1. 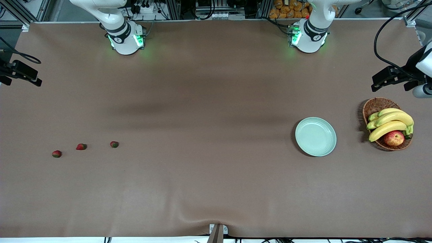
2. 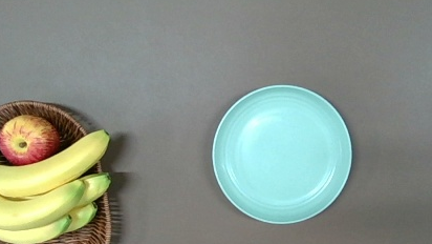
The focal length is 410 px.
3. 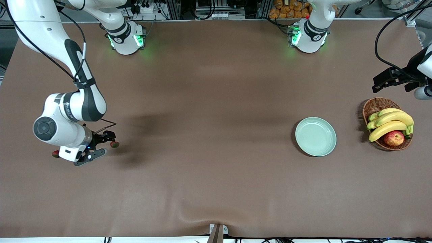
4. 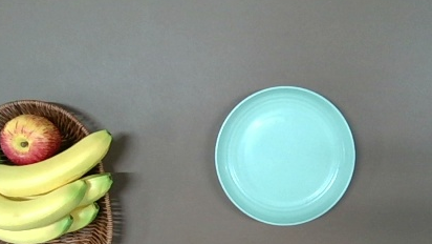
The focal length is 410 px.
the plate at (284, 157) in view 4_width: 0.20 meters
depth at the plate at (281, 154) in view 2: 0.60 meters
